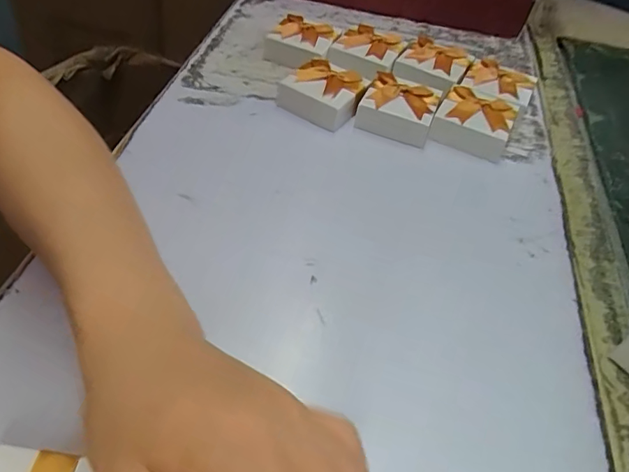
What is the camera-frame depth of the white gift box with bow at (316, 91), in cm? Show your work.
Edges: (280, 80), (354, 114)
Real size parallel to the image plane ≈ 8.4 cm
Apparent size = √((354 − 280)² + (114 − 80)²) = 81 px
Focal length ≈ 490 px
Distance = focal length × real size / apparent size = 490 × 8.4 / 81 = 50.8 cm
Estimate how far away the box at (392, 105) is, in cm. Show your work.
Edges: (362, 96), (432, 120)
Real size parallel to the image plane ≈ 7.4 cm
Apparent size = √((432 − 362)² + (120 − 96)²) = 74 px
Distance = focal length × real size / apparent size = 490 × 7.4 / 74 = 49.0 cm
